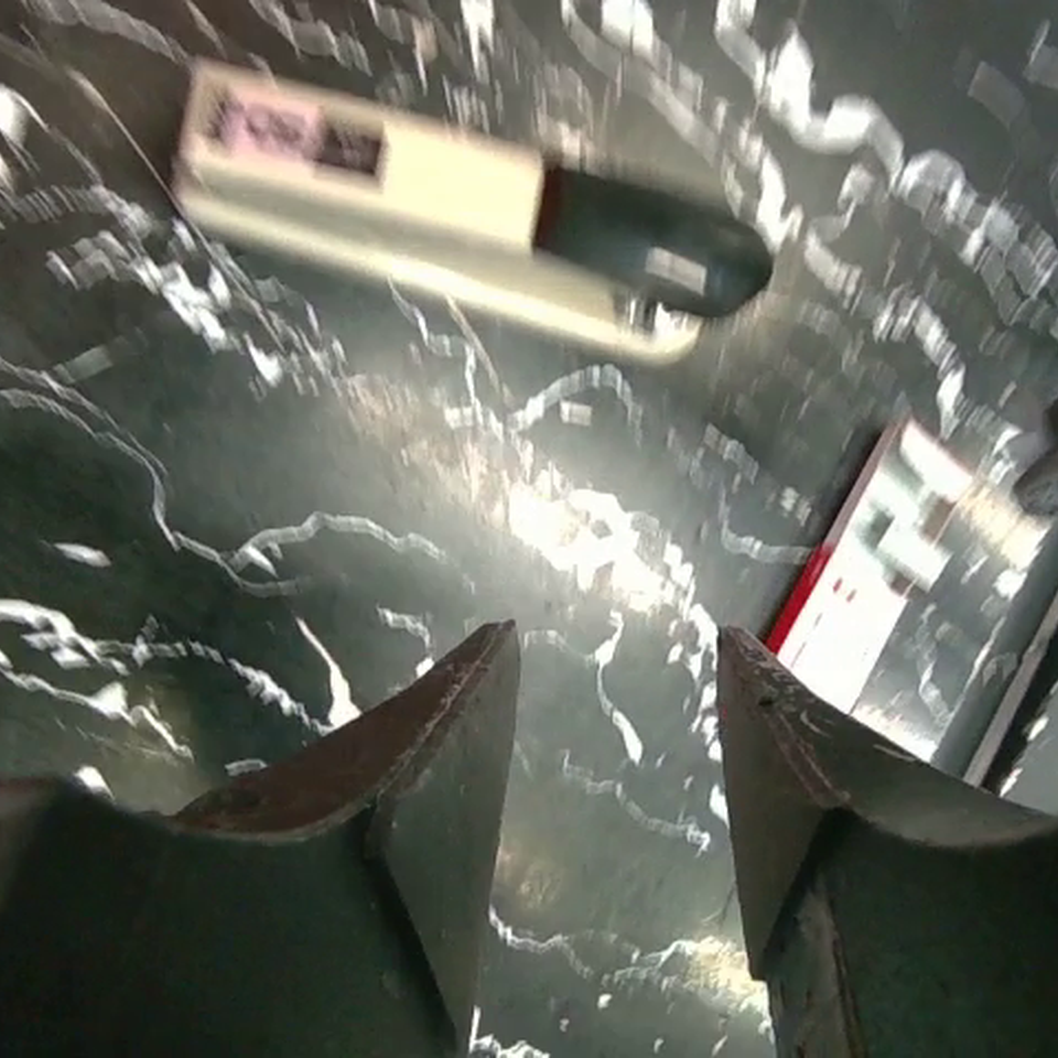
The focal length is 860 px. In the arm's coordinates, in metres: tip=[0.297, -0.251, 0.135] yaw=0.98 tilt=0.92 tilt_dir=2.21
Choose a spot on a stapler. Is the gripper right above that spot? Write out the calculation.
Stapler: pixel (329, 177)
Spot straight below the gripper: (457, 592)
Gap right in the picture ≈ -0.041 m
Gap up in the picture ≈ 0.101 m
Picture right, in the arm's axes = (cos(yaw), sin(yaw)) = (cos(0.98), sin(0.98)) = (0.557, 0.830)
Picture up, in the arm's axes = (-sin(yaw), cos(yaw)) = (-0.830, 0.557)
Move = gap right × picture right + gap up × picture up = -0.041 × (0.557, 0.830) + 0.101 × (-0.830, 0.557) = (-0.107, 0.022) m
Target = tip + move = (0.297, -0.251) + (-0.107, 0.022) = (0.190, -0.229) m
Distance to move = √((-0.107)² + 0.022²) = 0.109 m
Lined up (within 0.02 m)? 0.109 ≥ 0.02, so no
